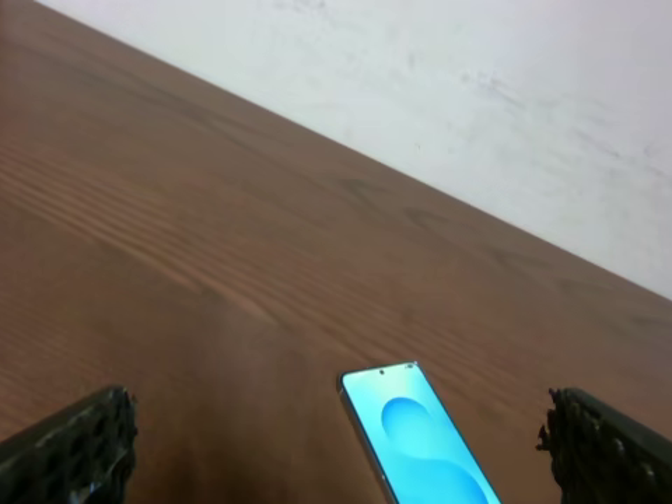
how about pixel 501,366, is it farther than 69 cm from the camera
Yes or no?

No

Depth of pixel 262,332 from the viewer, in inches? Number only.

12

